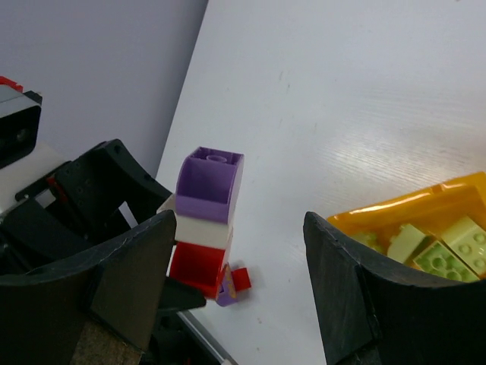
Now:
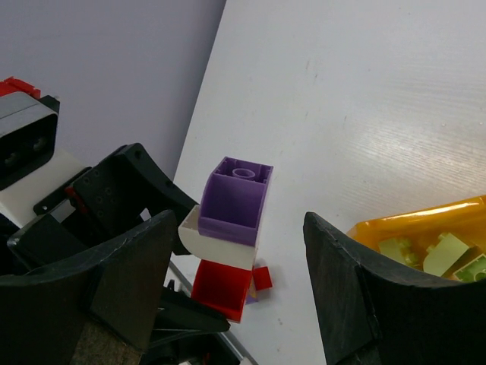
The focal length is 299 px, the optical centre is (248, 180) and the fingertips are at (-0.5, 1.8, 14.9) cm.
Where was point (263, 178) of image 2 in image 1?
[234, 162]
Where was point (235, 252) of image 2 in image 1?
[209, 231]
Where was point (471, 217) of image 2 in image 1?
[427, 208]
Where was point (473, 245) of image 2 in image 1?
[429, 234]
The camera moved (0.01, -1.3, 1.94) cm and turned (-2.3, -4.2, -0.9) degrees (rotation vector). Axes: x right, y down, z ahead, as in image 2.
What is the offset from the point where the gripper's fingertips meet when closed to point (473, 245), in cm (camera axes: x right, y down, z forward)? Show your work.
In image 1: (429, 234)
Lens distortion: small
With the camera's turn undone = (429, 234) rotated by (2.3, 4.2, 0.9) degrees = (458, 227)
Parallax in y = 227 − 245 = -18 px
Pixels from centre = 227 − 180 = 47 px
Depth = (focal length × move down − pixels from centre × move ahead) / parallax = (299 × (-1.3) − 47 × 1.94) / (-18) = (-388.7 − 91.18) / (-18) = -479.88 / (-18) = 26.7 cm
Right of the camera ≈ 20.3 cm
Down from the camera ≈ 5.8 cm
Offset = (right, down, depth) − fingertips = (20.3, 5.8, 26.7) − (-0.5, 1.8, 14.9) = (20.8, 4.0, 11.8) cm
Between the fingers? no
